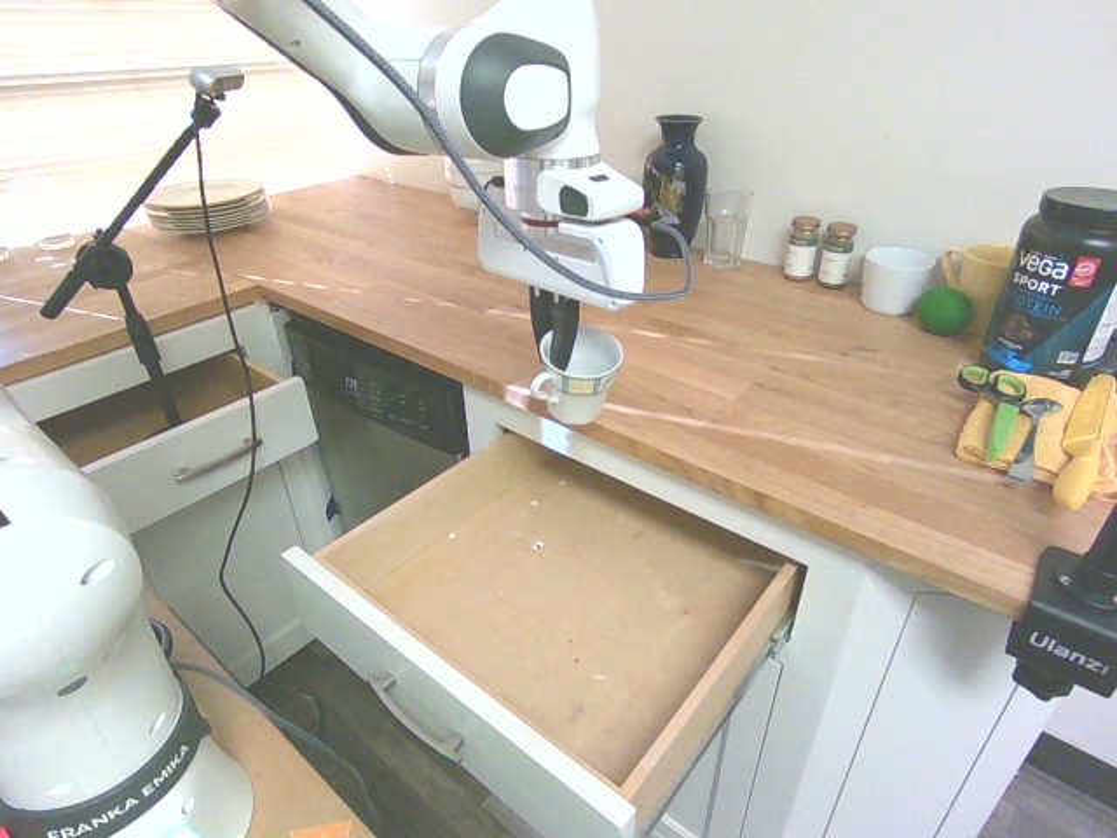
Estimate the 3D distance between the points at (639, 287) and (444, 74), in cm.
23.6
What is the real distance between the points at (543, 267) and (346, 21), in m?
0.256
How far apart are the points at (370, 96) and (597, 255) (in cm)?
22.4
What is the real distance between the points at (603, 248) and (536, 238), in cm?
9.3
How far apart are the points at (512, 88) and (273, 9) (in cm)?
16.5
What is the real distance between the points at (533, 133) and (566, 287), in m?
0.158
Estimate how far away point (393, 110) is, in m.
0.538
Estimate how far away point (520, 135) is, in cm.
51.4
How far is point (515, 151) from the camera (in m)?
0.527
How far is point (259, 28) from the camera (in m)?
0.464
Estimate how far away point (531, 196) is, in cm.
60.1
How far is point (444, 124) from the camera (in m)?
0.512
